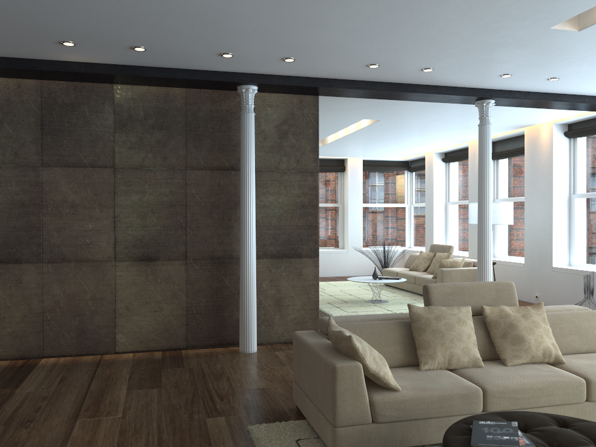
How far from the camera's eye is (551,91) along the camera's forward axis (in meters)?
6.54

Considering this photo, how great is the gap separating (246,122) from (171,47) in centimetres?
124

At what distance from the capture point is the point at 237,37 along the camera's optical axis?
4565 millimetres

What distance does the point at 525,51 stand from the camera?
16.3ft

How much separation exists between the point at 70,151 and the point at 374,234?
9.63 m

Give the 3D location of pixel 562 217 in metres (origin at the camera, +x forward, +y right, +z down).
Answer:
(8.81, 4.32, -0.10)

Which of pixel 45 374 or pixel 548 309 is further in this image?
pixel 45 374

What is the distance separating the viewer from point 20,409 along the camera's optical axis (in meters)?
4.09

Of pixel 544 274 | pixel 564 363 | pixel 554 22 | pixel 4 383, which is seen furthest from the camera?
pixel 544 274

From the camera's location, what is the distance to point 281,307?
623 cm

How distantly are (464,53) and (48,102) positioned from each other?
421cm

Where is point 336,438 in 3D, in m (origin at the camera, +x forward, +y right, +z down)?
(3.18, 0.23, 1.27)

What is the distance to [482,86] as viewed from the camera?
631cm

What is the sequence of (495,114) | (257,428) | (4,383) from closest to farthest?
1. (257,428)
2. (4,383)
3. (495,114)

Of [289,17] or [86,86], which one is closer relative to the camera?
[289,17]

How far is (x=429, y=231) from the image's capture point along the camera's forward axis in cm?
1270

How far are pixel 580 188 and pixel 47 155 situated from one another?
7804 millimetres

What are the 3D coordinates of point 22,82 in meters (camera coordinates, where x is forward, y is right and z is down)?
(5.52, -2.84, -1.46)

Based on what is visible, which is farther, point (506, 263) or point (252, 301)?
point (506, 263)

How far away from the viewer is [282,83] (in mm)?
5775

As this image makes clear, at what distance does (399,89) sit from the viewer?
20.1 feet

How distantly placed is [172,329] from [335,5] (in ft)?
12.5

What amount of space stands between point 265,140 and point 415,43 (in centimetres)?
209
